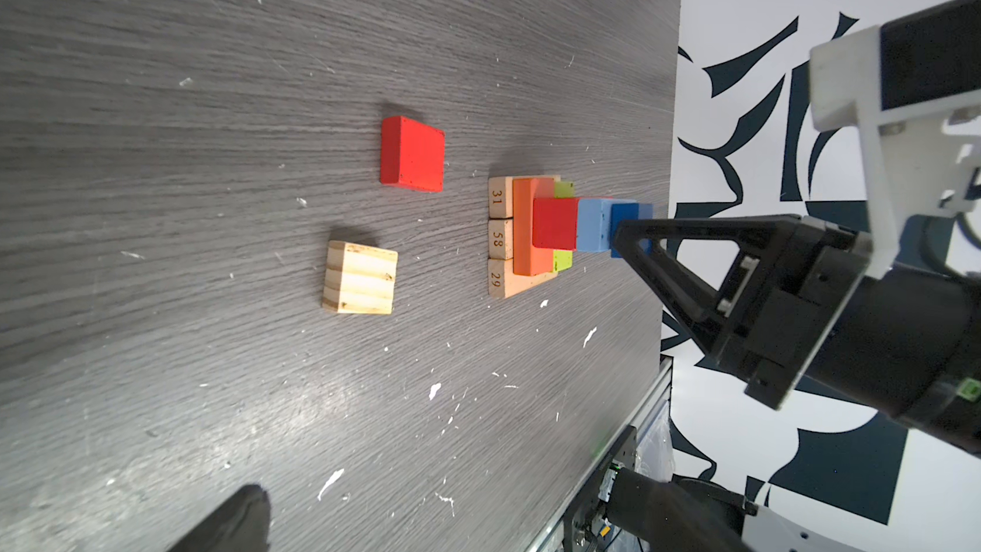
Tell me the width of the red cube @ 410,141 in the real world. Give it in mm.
I'd put it at 32 millimetres.
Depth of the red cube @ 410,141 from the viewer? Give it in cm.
18.7 centimetres from the camera.
